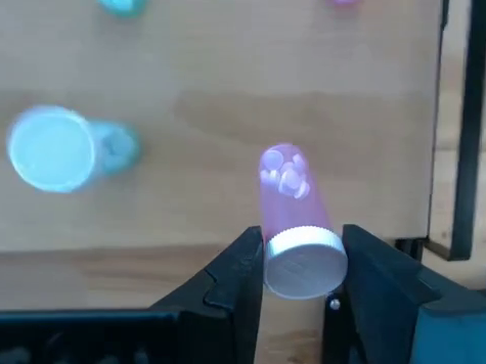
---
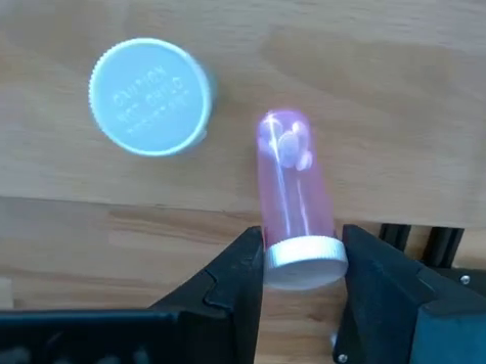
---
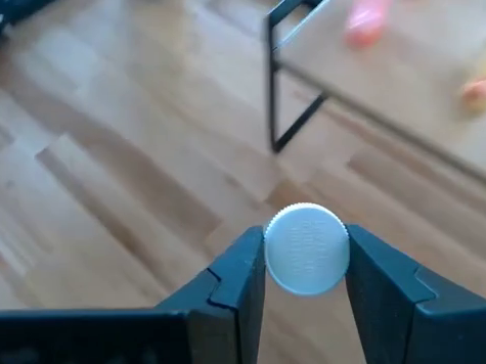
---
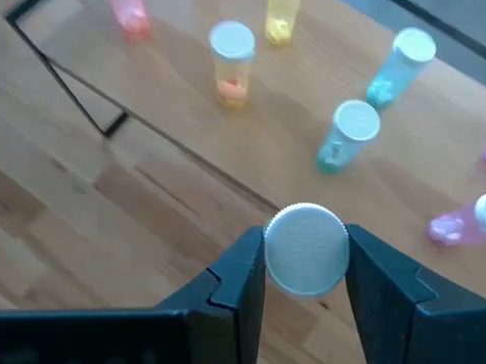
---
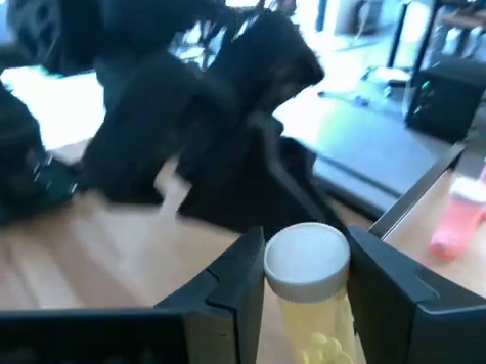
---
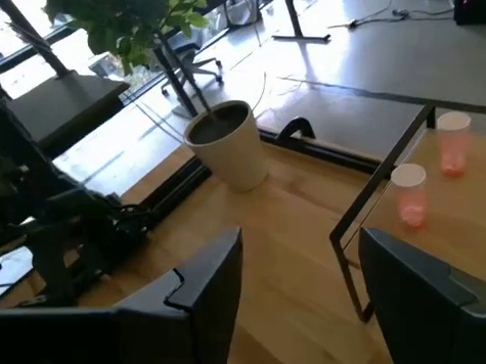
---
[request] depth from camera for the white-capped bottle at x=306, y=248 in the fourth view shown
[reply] 0.09 m
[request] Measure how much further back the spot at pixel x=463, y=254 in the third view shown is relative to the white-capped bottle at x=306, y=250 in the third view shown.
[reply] 0.22 m
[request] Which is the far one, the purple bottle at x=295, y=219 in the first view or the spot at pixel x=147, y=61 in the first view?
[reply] the spot at pixel x=147, y=61 in the first view
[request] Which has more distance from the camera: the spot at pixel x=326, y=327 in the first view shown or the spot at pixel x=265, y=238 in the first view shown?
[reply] the spot at pixel x=326, y=327 in the first view shown
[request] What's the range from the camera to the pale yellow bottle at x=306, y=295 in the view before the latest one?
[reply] 0.09 m
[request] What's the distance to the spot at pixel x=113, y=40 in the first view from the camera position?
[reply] 0.17 m
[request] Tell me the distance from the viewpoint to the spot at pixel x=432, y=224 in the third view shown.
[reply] 0.33 m
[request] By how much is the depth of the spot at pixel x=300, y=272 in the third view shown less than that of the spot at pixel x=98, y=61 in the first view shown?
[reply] 0.08 m
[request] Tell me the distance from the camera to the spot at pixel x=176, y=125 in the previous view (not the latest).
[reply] 0.16 m
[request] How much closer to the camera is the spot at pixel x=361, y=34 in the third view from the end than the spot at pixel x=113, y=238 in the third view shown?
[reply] 0.07 m
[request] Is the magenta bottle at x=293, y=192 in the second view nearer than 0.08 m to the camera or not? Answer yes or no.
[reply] no
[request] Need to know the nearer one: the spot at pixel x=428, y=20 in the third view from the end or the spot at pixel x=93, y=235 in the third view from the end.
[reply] the spot at pixel x=93, y=235 in the third view from the end
